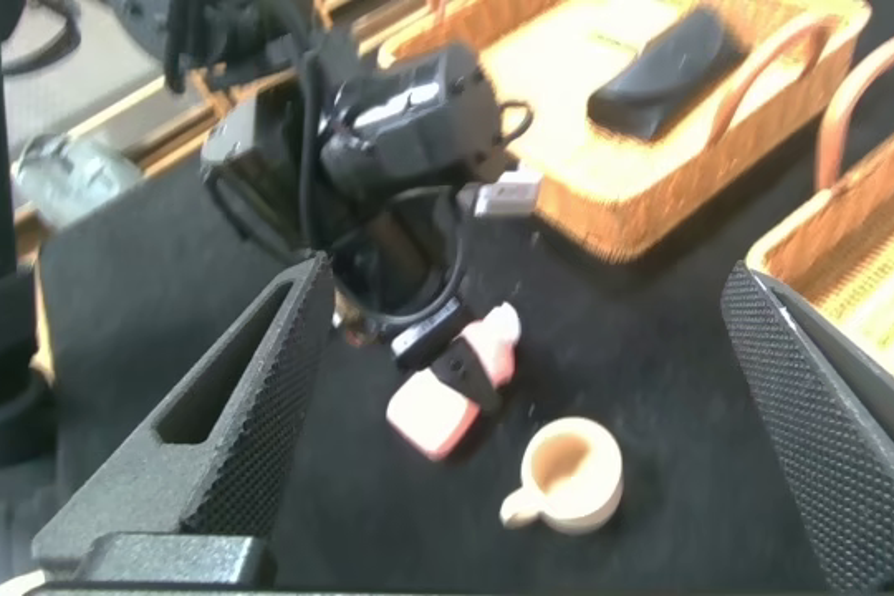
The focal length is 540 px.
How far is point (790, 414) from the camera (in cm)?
9.8
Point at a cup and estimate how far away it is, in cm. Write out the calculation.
Location: (570, 489)
Edge pixels: (521, 470), (621, 480)
Span in the image = √((621 - 521)² + (480 - 470)²) = 100 px
True span ≈ 5.8 cm
Distance from the camera = focal length · true span / span in the image = 540 · 5.8 / 100 = 31.3 cm
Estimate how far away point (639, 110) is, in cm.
49.3
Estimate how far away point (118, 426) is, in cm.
46.0
